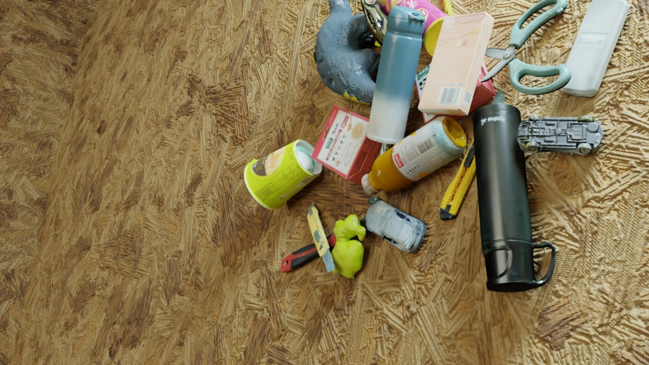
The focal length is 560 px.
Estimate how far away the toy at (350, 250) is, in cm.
93.9
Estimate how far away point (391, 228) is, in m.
0.867
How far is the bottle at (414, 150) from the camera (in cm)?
88.8
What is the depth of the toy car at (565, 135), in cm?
72.2
